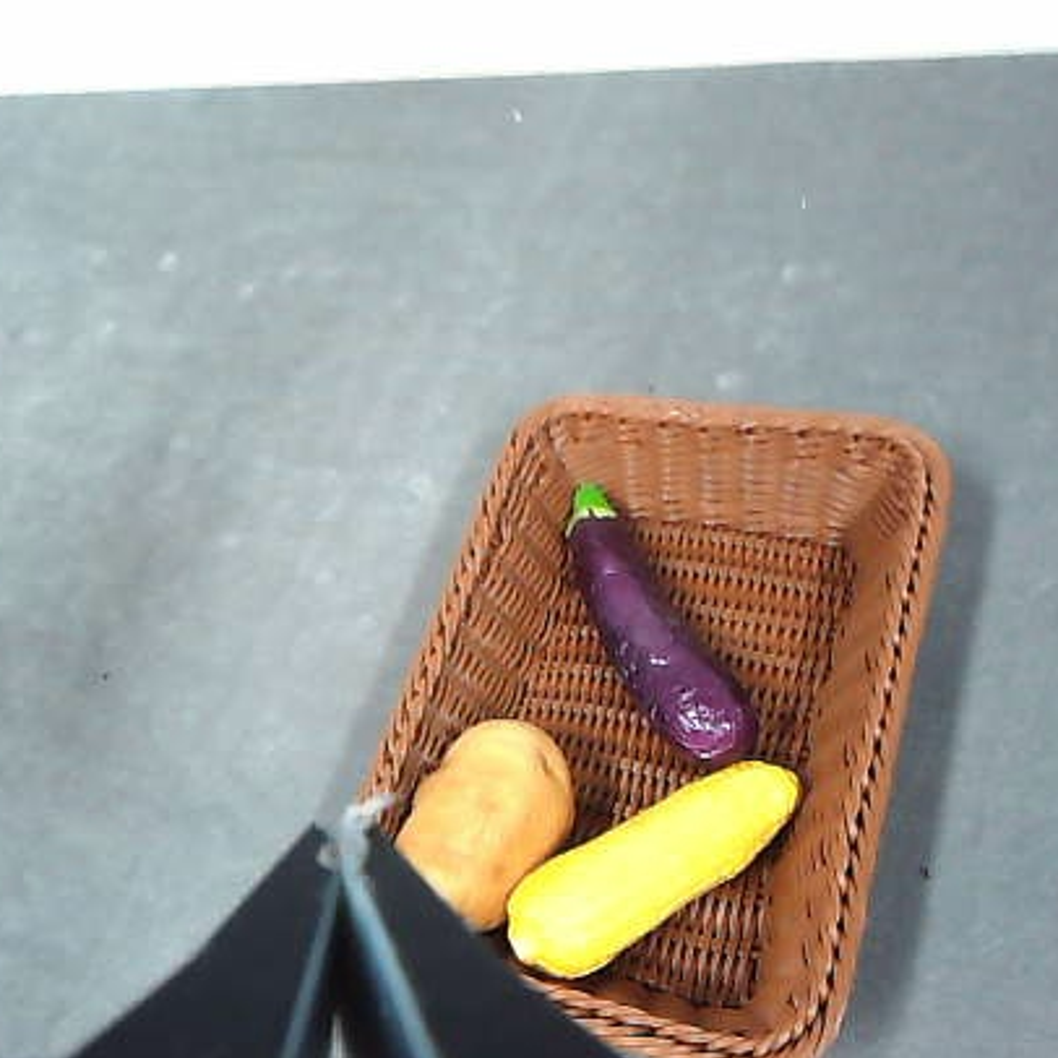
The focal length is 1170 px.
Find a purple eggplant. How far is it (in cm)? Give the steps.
Position in the image: (660, 642)
Opposite edges: (611, 655), (674, 613)
Size in the image = √((674 - 611)² + (655 - 613)²) = 76 px
True size ≈ 3.2 cm
Depth = focal length · true size / size in the image = 1170 · 3.2 / 76 = 49.3 cm
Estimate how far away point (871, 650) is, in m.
0.468
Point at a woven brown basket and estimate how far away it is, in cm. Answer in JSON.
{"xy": [884, 571], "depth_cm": 49.2}
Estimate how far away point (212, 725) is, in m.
0.598
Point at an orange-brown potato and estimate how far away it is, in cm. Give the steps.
Position in the image: (488, 814)
Opposite edges: (435, 772), (546, 859)
Size in the image = √((546 - 435)² + (859 - 772)²) = 141 px
True size ≈ 5.4 cm
Depth = focal length · true size / size in the image = 1170 · 5.4 / 141 = 44.8 cm
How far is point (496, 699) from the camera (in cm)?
53.5
